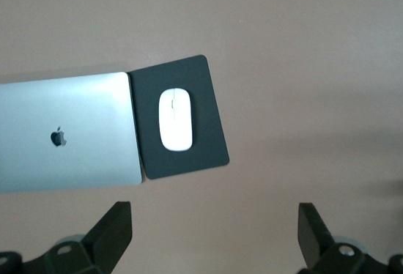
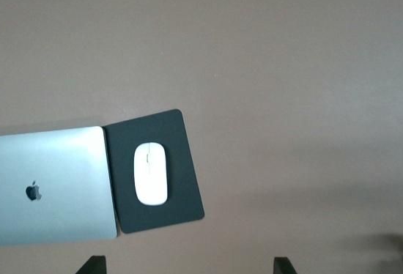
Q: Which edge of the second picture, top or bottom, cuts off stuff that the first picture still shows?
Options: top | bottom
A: bottom
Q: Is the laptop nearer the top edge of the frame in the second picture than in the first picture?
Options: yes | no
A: no
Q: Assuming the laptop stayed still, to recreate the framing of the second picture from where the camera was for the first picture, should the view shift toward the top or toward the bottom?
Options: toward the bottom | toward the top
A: toward the top
